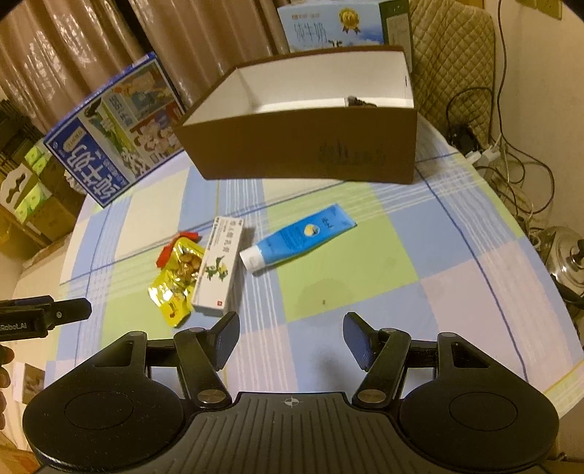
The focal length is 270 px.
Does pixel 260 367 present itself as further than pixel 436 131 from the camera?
No

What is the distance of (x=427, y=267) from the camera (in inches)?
10.72

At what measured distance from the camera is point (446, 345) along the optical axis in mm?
75

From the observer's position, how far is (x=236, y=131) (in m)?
0.337

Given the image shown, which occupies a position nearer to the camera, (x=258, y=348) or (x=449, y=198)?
(x=258, y=348)

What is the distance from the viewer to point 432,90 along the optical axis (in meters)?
0.619

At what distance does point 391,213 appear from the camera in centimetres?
32.4

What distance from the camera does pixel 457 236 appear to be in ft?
0.921

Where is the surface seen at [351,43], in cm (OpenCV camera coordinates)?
(11.9, -42.3, 42.4)

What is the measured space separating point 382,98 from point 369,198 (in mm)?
273

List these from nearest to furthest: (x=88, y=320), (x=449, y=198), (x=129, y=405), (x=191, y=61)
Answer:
(x=129, y=405), (x=449, y=198), (x=88, y=320), (x=191, y=61)

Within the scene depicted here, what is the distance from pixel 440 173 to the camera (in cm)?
33.6

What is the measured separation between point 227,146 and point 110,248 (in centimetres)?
30.0

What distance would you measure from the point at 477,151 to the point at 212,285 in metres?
0.892

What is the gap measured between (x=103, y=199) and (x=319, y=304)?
0.534m

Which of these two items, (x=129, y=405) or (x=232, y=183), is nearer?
(x=129, y=405)

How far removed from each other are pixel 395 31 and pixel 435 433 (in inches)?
23.51

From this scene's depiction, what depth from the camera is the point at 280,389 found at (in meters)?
0.243

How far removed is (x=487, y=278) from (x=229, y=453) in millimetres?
303

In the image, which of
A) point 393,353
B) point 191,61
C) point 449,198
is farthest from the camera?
point 191,61

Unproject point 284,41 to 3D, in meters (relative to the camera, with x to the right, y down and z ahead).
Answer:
(-0.042, -1.102, 1.111)

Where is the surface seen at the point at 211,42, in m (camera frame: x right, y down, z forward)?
(-0.434, -1.126, 1.096)

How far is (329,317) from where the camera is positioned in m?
0.274
